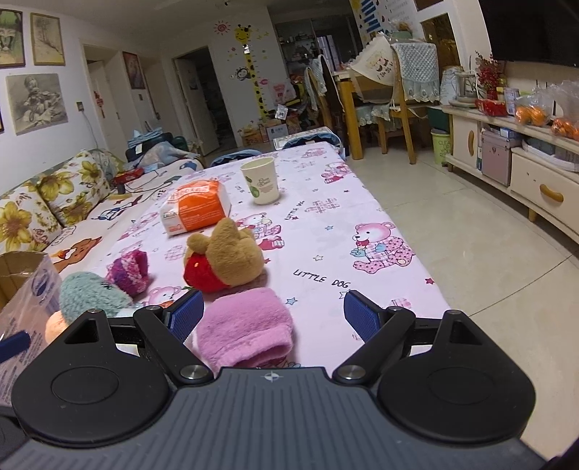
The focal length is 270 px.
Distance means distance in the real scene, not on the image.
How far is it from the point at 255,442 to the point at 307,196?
433 millimetres

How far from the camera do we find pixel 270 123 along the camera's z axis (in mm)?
3520

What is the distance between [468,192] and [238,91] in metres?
3.28

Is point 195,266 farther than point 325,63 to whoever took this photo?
No

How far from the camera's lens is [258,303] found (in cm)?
19.7

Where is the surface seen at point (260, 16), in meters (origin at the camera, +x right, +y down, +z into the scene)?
(-0.197, -2.969, 2.905)

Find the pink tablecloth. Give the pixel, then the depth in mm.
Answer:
(326, 224), 355 mm

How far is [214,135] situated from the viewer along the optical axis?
4.26m

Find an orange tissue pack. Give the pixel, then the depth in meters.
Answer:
(195, 210), 0.428 meters

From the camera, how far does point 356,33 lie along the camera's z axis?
3421 mm

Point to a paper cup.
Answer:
(261, 181)

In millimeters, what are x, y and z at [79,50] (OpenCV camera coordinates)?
(-1593, -1456, 1380)

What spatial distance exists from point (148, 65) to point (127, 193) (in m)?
2.72

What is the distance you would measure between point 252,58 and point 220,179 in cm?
333.9

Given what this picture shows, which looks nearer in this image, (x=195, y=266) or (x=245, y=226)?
(x=195, y=266)

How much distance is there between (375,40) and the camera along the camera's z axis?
1.25 metres

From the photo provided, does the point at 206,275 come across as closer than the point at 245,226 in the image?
Yes

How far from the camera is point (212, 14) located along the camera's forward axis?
2662 mm

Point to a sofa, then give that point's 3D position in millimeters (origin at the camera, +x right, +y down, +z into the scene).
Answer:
[54,203], at (-1079, -125, 996)

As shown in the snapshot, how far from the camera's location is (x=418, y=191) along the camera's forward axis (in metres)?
1.22

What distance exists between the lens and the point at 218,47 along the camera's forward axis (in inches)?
121.85
